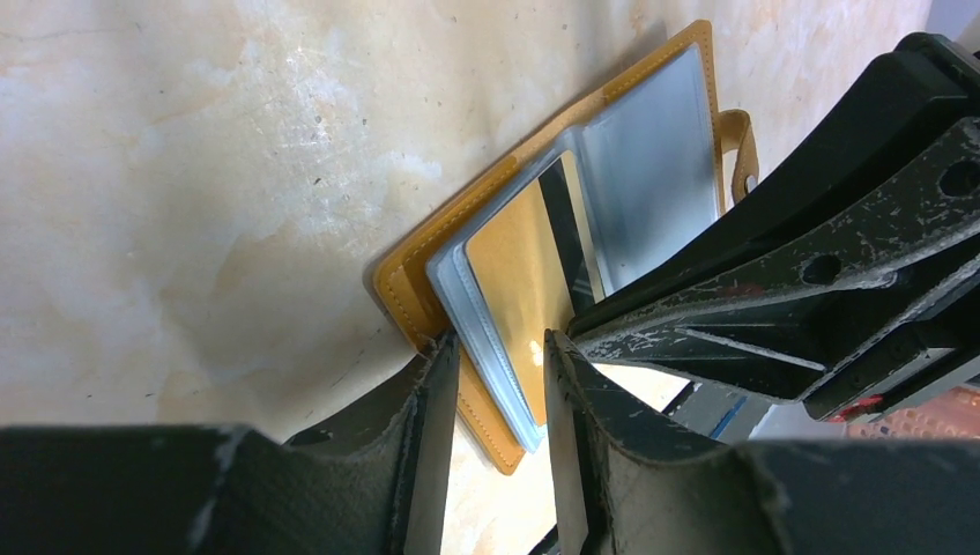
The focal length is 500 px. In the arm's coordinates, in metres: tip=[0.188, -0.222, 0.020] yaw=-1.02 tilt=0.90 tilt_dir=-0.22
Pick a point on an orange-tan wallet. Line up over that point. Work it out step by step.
Orange-tan wallet: pixel (406, 294)
Where the gripper would land: (489, 338)
Error right in the image ~ -0.024 m
Error up in the image ~ 0.017 m
Image right, in the arm's axes = (cos(yaw), sin(yaw)) = (cos(-1.02), sin(-1.02)) = (0.523, -0.852)
Image up, in the arm's axes = (-sin(yaw), cos(yaw)) = (0.852, 0.523)
Move = error right * image right + error up * image up = -0.024 * (0.523, -0.852) + 0.017 * (0.852, 0.523) = (0.002, 0.029) m
Target = tip + move = (0.188, -0.222) + (0.002, 0.029) = (0.190, -0.193) m
Length of the move = sqrt(0.002**2 + 0.029**2) = 0.029 m
Lined up to begin with (within 0.02 m)? 0.029 >= 0.02, so no
